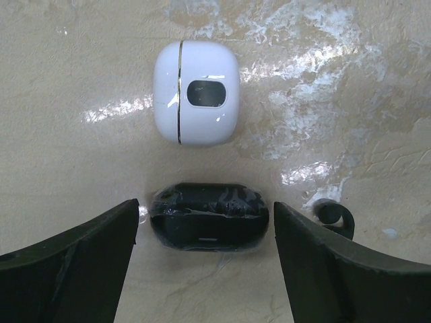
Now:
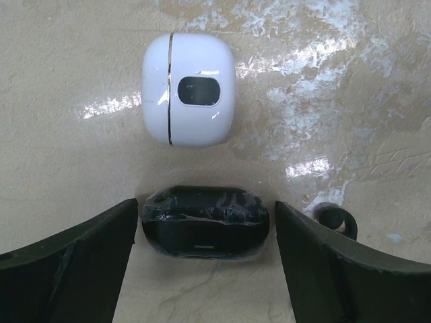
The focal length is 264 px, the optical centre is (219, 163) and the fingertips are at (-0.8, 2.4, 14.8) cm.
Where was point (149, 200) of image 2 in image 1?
[156, 196]
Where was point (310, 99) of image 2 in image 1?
[309, 102]
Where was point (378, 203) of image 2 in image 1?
[374, 199]
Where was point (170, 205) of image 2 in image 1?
[176, 200]
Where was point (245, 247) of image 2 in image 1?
[246, 239]
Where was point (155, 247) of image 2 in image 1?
[162, 241]
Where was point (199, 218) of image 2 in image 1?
[203, 212]
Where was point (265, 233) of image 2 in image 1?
[265, 225]
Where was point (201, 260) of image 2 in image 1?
[206, 253]
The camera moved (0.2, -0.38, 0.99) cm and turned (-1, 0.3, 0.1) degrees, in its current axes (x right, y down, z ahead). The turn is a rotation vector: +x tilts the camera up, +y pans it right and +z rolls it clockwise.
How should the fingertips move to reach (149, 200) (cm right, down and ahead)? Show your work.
Same point in image 1: (156, 196)
Lens distortion: small
Corrected for the turn = (156, 196) rotated by (1, -0.3, -0.1) degrees = (155, 191)
Parallax in y = 191 − 200 = -9 px, too small to triangulate
Estimated depth ≈ 13.6 cm
Right of the camera = (x − centre x) × depth / focal length = (149 − 219) × 13.6 / 264 = -3.6 cm
Down from the camera = (y − centre y) × depth / focal length = (200 − 163) × 13.6 / 264 = 1.9 cm
Offset = (right, down, depth) − fingertips = (-3.6, 1.9, 13.6) − (-0.8, 2.4, 14.8) = (-2.8, -0.5, -1.2) cm
Between the fingers? maybe
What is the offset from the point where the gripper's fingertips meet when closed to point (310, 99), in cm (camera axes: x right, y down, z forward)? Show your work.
Same point in image 1: (309, 102)
Lens distortion: small
Corrected for the turn = (309, 102) rotated by (1, -0.3, -0.1) degrees = (308, 97)
Parallax in x = 308 − 310 = -2 px, too small to triangulate
Estimated depth ≈ 14.0 cm
Right of the camera = (x − centre x) × depth / focal length = (310 − 219) × 14.0 / 264 = 4.8 cm
Down from the camera = (y − centre y) × depth / focal length = (99 − 163) × 14.0 / 264 = -3.4 cm
Offset = (right, down, depth) − fingertips = (4.8, -3.4, 14.0) − (-0.8, 2.4, 14.8) = (5.6, -5.8, -0.8) cm
Between the fingers? no
